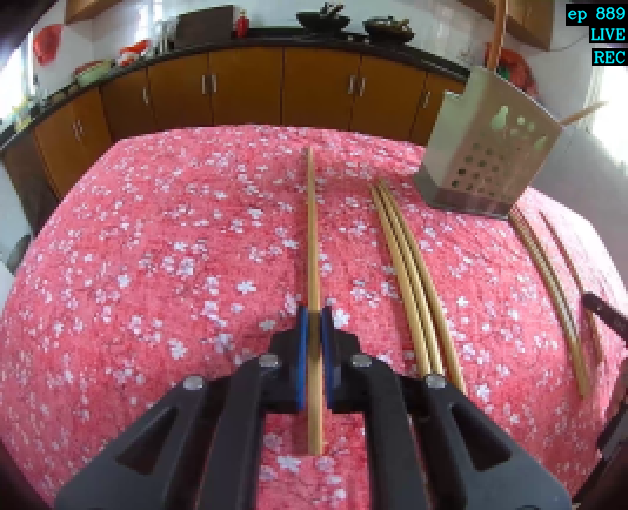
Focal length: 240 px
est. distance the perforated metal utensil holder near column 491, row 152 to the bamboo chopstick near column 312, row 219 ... 17.0 cm
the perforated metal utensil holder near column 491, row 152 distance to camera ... 15.4 cm
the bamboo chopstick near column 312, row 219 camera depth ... 17.3 cm
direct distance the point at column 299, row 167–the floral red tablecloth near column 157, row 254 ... 15.0 cm
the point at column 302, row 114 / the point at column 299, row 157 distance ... 109.8 cm
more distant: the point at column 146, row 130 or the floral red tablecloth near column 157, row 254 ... the point at column 146, row 130
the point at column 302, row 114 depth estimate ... 112.2 cm
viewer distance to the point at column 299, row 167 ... 22.2 cm
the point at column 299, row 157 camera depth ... 23.6 cm
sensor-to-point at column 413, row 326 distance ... 12.7 cm
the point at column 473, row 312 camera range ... 14.0 cm
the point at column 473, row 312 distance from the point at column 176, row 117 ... 148.5 cm
